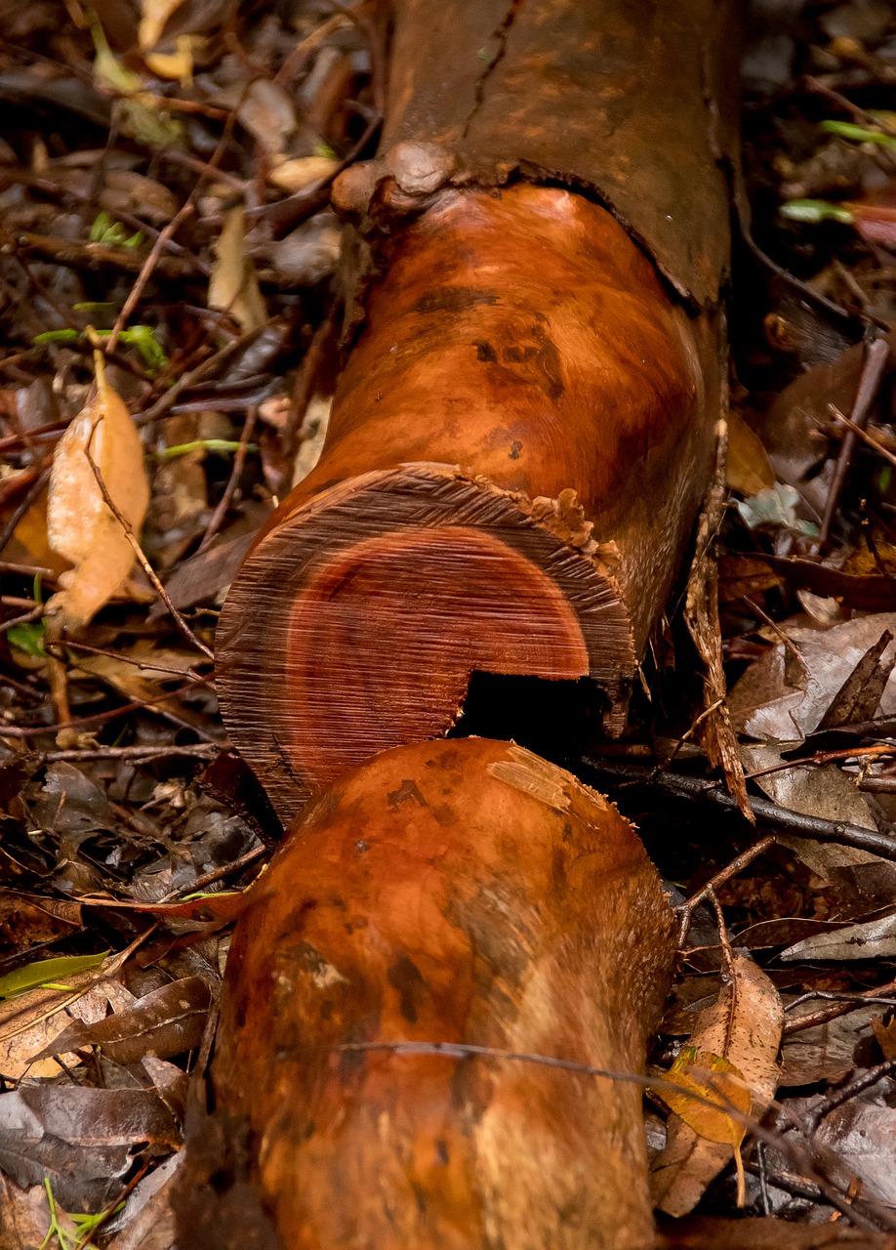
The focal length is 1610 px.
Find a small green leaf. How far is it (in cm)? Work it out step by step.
Location: (203, 446)
Edge pixels: (156, 451), (257, 442)
Size in pixels = sqrt((257 - 156)^2 + (451 - 442)^2) = 101 px
Real size: about 4.1 cm
Distance from the camera = focal length * real size / size in pixels = 1610 * 4.1 / 101 = 65.4 cm
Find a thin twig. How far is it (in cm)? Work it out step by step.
Location: (142, 554)
Edge pixels: (84, 449), (209, 659)
Size in pixels = sqrt((209 - 84)^2 + (659 - 449)^2) = 244 px
Real size: about 8.1 cm
Distance from the camera = focal length * real size / size in pixels = 1610 * 8.1 / 244 = 53.4 cm
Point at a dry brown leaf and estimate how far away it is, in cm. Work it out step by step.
Location: (89, 507)
Edge pixels: (81, 626), (101, 354)
Size in pixels = sqrt((101 - 81)^2 + (626 - 354)^2) = 273 px
Real size: about 10.0 cm
Distance from the camera = focal length * real size / size in pixels = 1610 * 10.0 / 273 = 59.0 cm
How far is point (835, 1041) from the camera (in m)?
0.46
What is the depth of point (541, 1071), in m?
0.39
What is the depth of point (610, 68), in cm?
57.7
